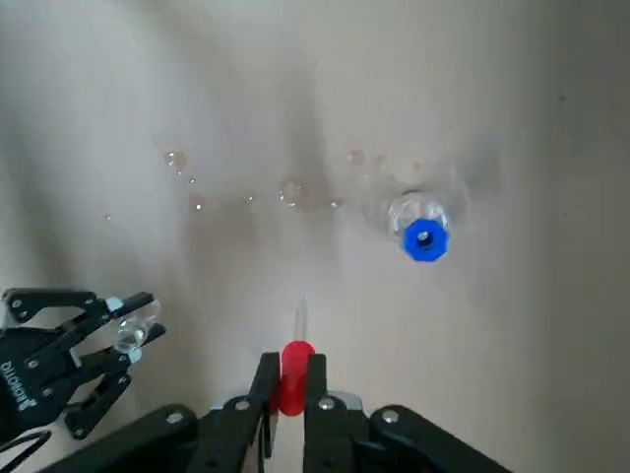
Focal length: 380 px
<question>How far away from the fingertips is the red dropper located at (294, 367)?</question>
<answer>Something like 0.9 cm.</answer>
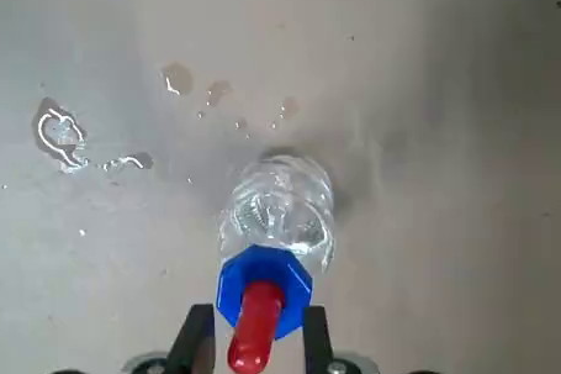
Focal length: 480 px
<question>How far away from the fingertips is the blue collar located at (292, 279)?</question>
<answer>Something like 2.4 cm.</answer>
